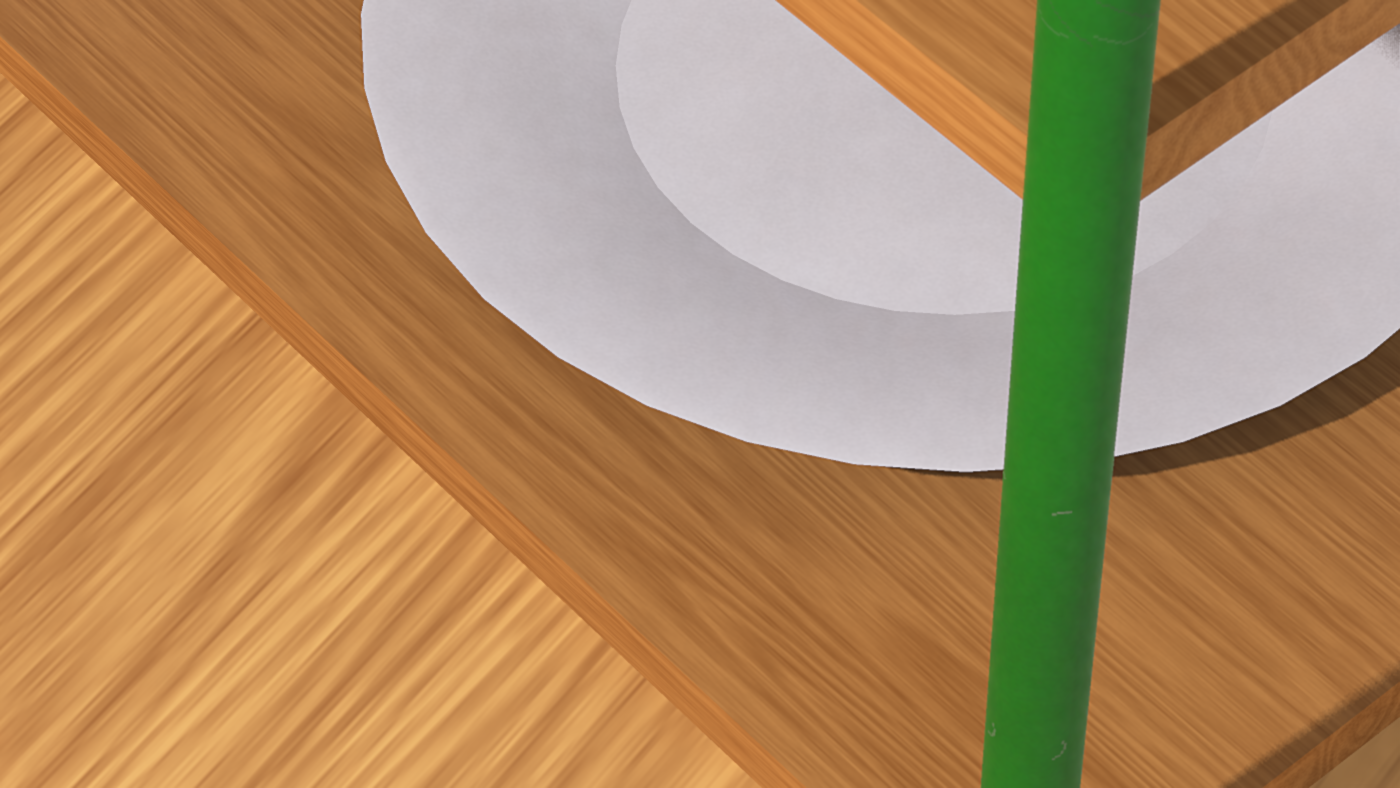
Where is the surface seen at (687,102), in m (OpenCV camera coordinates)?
(-0.002, -0.047, 0.718)

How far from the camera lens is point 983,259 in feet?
2.282

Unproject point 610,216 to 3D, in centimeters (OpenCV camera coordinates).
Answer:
(-1.4, -2.8, 69.5)

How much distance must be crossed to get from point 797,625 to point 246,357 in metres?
0.107

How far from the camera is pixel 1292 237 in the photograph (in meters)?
0.690

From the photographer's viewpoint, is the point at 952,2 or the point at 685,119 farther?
the point at 685,119

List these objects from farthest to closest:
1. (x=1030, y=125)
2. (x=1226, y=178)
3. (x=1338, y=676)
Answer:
(x=1226, y=178) > (x=1338, y=676) > (x=1030, y=125)

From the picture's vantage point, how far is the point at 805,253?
2.286 feet

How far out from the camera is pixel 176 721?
0.658 meters

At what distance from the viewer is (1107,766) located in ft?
2.095

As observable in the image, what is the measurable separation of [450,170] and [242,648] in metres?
0.084

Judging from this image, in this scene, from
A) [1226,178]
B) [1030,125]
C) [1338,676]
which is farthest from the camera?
[1226,178]

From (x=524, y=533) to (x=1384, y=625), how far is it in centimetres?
12.9

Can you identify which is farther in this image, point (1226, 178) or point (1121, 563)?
point (1226, 178)

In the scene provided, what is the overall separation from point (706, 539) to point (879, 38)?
17.1 centimetres

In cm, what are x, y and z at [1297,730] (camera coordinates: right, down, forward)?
(8.7, 4.9, 64.2)

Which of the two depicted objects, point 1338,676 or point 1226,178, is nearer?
point 1338,676

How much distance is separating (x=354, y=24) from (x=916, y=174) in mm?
100

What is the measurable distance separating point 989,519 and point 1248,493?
40 millimetres

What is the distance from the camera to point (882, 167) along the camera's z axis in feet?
2.324

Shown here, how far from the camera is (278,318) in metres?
0.702

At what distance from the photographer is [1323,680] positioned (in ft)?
2.126

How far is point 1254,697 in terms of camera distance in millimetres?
646
